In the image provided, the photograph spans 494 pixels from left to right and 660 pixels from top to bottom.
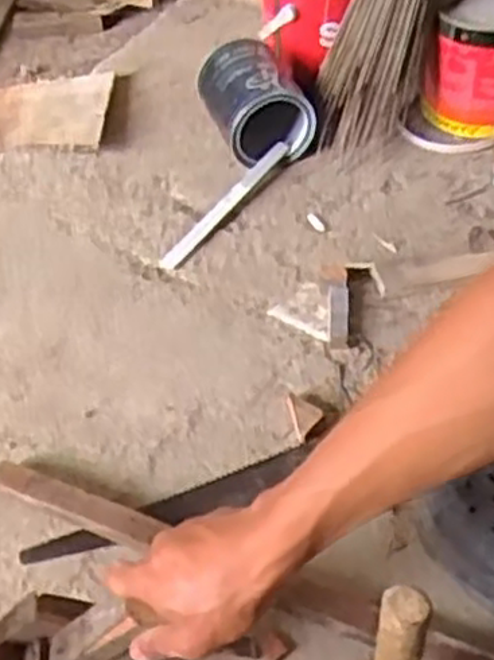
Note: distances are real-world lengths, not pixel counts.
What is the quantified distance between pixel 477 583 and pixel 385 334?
295mm

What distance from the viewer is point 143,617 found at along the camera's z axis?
554 mm

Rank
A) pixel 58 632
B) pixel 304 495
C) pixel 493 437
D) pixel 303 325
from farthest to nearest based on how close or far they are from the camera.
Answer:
pixel 303 325 → pixel 58 632 → pixel 304 495 → pixel 493 437

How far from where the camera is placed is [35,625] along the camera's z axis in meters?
0.612

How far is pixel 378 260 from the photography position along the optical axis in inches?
39.65

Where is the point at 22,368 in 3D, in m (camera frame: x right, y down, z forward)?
(-0.230, 0.040, 0.937)

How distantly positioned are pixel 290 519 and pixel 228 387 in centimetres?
42.6

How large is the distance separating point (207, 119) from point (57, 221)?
24.8 cm

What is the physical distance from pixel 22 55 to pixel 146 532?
86.2 centimetres

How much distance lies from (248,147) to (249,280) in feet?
0.611

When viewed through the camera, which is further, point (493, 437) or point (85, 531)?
point (85, 531)

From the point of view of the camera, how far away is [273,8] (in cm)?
114.6

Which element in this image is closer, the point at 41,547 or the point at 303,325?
the point at 41,547

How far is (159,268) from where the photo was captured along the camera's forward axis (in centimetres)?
101.4

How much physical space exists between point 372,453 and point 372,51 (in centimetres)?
70.5

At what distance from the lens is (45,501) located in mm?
800

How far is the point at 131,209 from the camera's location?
3.573 feet

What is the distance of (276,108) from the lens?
106.2 centimetres

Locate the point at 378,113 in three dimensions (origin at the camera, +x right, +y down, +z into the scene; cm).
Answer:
(15.8, -25.7, 108.7)

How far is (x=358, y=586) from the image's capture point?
0.755 metres

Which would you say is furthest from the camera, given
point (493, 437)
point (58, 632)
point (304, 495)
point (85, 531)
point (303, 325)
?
point (303, 325)

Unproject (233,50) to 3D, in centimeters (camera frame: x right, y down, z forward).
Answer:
(-1.6, -33.3, 109.6)
